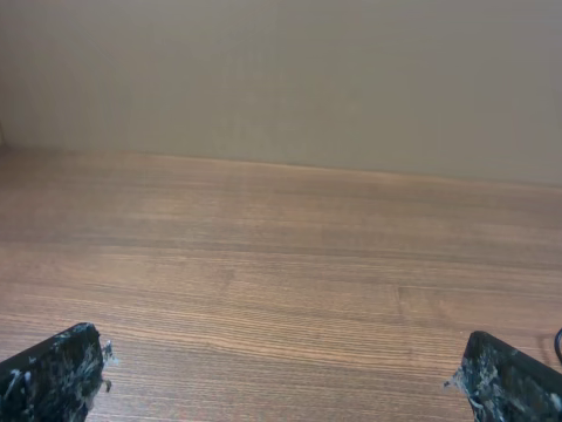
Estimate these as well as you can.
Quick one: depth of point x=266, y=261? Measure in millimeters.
397 millimeters.
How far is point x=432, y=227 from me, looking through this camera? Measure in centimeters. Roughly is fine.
47 centimeters.
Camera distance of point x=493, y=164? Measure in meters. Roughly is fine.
0.59 meters.
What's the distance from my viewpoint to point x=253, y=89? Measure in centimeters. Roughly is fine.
58 centimeters.
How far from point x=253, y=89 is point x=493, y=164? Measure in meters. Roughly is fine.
0.39 meters.
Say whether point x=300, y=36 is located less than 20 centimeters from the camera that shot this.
No.
